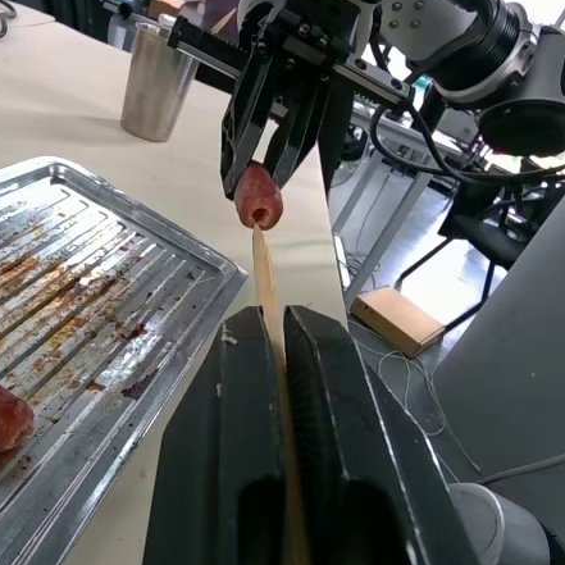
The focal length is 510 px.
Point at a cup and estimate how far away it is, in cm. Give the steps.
Location: (158, 82)
Edge pixels: (129, 78), (187, 91)
Apparent size = √((187 − 129)² + (91 − 78)²) = 59 px
Real size ≈ 5.3 cm
Distance from the camera = focal length × real size / apparent size = 510 × 5.3 / 59 = 45.8 cm
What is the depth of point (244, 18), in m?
0.23
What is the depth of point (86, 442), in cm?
17.3
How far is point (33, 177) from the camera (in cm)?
31.4
